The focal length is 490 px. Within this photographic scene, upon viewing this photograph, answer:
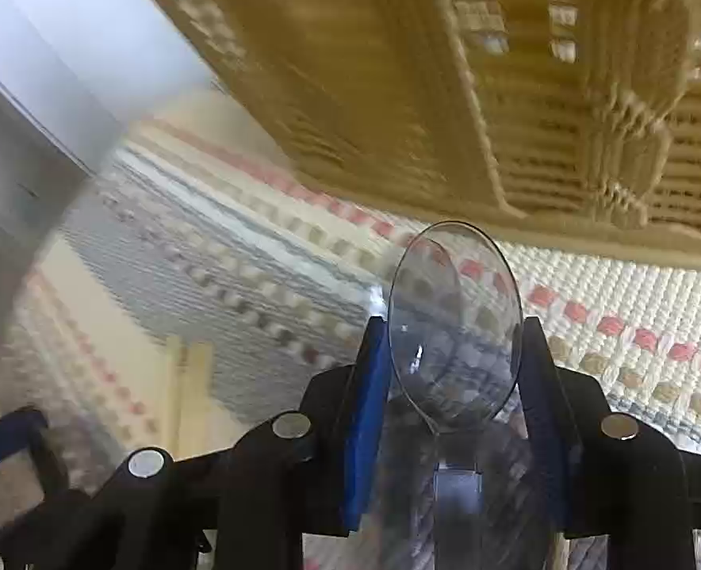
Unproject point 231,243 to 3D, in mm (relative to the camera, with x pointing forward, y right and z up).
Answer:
(214, -54, 17)

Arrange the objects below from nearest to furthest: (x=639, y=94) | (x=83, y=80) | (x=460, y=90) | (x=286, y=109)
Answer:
(x=639, y=94) → (x=460, y=90) → (x=286, y=109) → (x=83, y=80)

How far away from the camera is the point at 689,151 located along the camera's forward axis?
0.292 feet

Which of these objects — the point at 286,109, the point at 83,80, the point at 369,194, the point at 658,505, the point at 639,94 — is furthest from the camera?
the point at 83,80

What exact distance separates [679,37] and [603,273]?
101mm

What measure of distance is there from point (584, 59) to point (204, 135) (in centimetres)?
21.5

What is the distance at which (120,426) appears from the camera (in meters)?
0.21

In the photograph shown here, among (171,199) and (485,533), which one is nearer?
(485,533)

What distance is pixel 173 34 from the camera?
0.50 m

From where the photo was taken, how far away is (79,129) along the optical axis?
457mm

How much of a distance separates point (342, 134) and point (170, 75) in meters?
0.48

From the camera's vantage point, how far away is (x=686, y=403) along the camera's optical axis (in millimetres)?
124

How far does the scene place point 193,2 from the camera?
0.11 m

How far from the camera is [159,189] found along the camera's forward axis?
0.814 feet

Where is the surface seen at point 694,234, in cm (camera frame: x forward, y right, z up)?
(12.2, 10.4, 1.3)

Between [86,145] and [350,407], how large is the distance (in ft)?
1.68

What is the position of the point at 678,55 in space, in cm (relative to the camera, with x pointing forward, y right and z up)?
(6.4, 5.6, 4.0)

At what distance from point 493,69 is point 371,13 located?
0.093ft

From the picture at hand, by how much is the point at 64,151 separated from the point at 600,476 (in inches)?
21.73

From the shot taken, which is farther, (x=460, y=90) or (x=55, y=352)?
(x=55, y=352)

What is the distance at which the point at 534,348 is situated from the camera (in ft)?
0.34

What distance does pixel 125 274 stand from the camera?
23.7 cm
